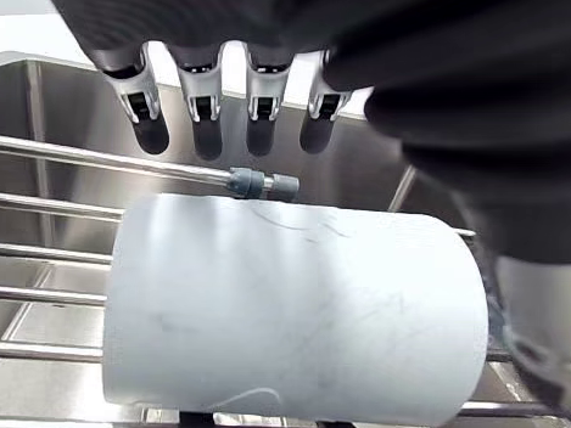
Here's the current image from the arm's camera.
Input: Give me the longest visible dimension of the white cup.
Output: 11.3 cm
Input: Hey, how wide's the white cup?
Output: 6.6 cm
